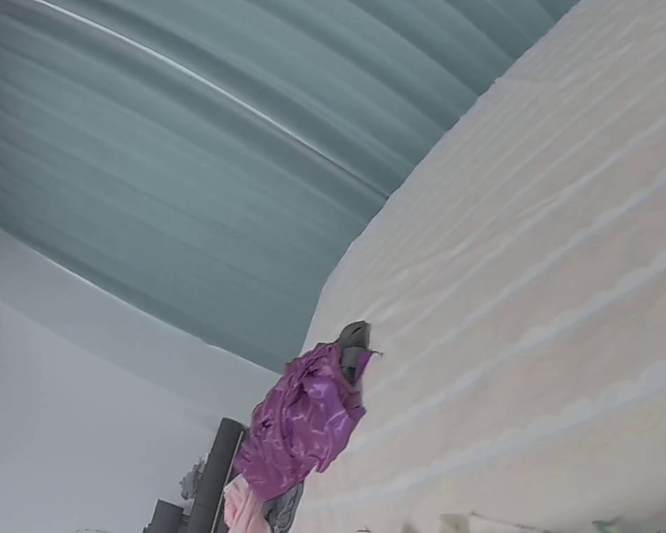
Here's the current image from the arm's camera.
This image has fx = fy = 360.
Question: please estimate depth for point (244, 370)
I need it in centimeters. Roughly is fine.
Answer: 263

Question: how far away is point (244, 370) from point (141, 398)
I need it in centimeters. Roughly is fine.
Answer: 73

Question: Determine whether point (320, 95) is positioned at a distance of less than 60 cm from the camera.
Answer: no

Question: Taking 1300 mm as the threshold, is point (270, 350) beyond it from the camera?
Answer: yes

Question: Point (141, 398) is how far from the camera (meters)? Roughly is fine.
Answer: 2.32

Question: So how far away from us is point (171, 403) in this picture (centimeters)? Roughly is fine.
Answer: 236

